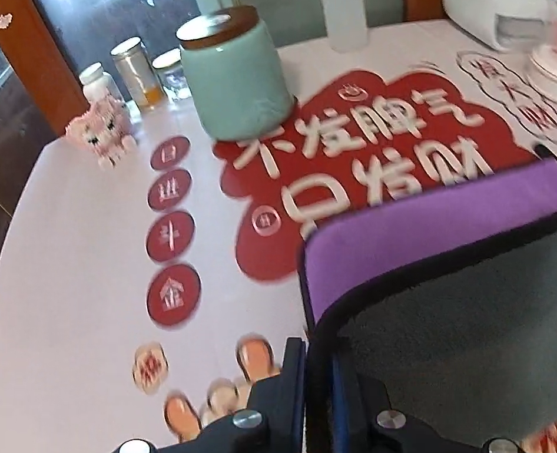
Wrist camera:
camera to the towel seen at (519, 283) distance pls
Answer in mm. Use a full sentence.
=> The camera depth at the towel seen at (519, 283) is 128 millimetres.
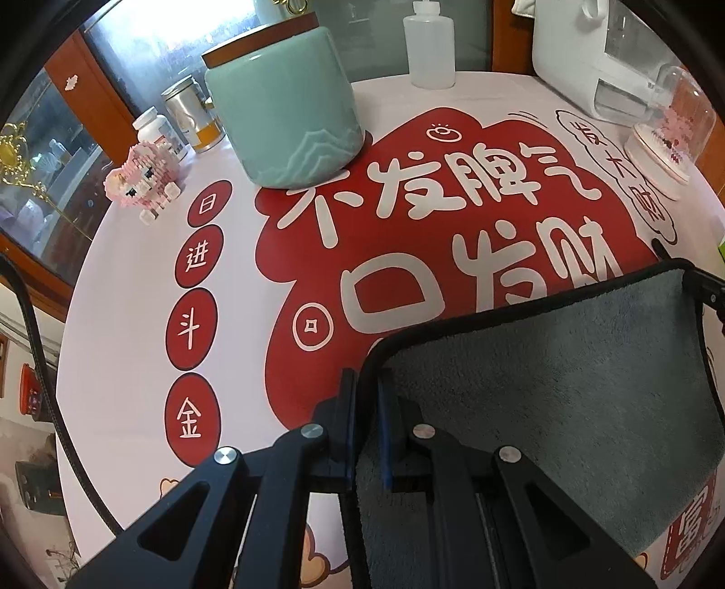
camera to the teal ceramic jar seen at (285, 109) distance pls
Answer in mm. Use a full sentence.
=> The camera depth at the teal ceramic jar seen at (285, 109) is 144 millimetres.
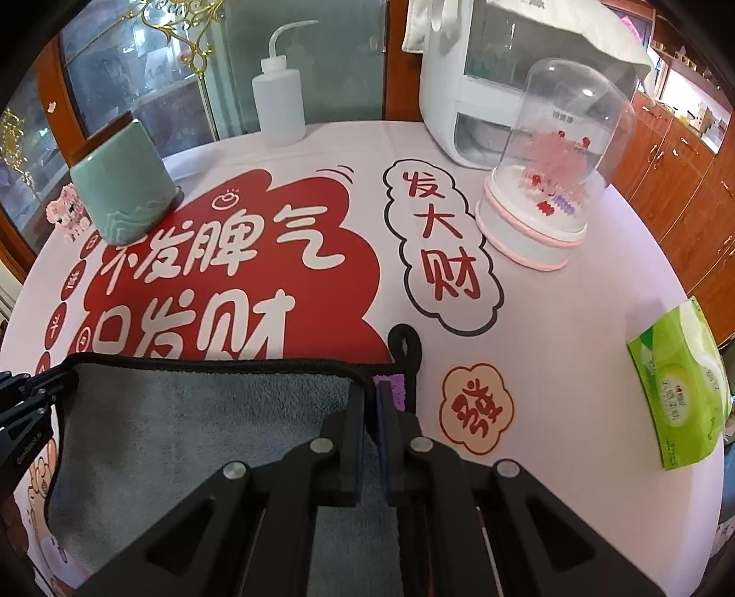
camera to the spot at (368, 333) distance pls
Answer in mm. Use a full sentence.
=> The camera depth at the spot at (368, 333) is 178 millimetres.
